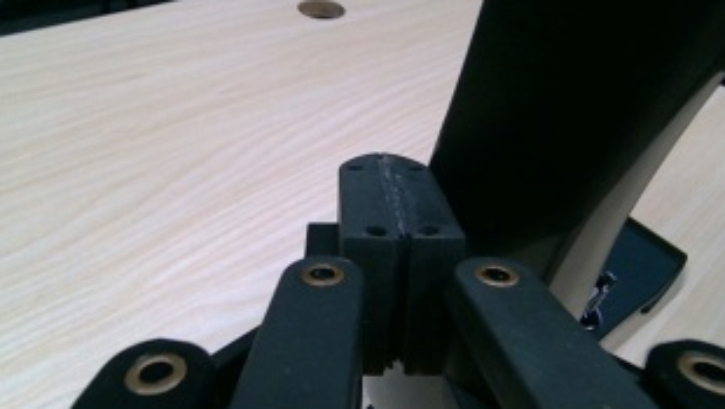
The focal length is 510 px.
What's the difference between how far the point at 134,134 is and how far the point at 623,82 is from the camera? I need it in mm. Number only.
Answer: 268
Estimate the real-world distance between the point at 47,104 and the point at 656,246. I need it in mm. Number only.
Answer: 414
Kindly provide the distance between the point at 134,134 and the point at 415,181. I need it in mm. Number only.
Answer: 293
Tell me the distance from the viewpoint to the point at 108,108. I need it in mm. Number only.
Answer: 360
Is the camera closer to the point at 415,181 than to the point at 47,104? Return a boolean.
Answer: True
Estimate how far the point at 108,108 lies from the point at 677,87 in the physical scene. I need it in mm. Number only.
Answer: 371
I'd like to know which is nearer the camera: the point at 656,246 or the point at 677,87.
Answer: point at 677,87
